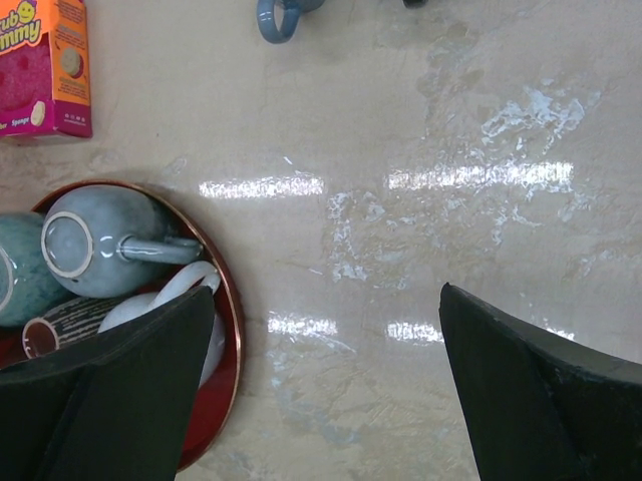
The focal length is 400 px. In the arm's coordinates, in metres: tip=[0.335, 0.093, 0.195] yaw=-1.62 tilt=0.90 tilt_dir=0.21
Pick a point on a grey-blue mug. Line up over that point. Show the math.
Grey-blue mug: pixel (275, 34)
Spot straight below the gripper: (397, 265)
Offset right in the image ≈ -0.075 m
Offset up in the image ≈ 0.166 m
Image right, in the arm's axes = (cos(yaw), sin(yaw)) = (cos(-1.62), sin(-1.62)) = (-0.049, -0.999)
Image up, in the arm's axes = (-sin(yaw), cos(yaw)) = (0.999, -0.049)
Move = offset right × image right + offset up × image up = -0.075 × (-0.049, -0.999) + 0.166 × (0.999, -0.049) = (0.170, 0.067) m
New position = tip + move = (0.335, 0.093) + (0.170, 0.067) = (0.505, 0.160) m
Distance to move = √(0.170² + 0.067²) = 0.183 m
Lined up already (within 0.02 m)? 0.183 ≥ 0.02, so no
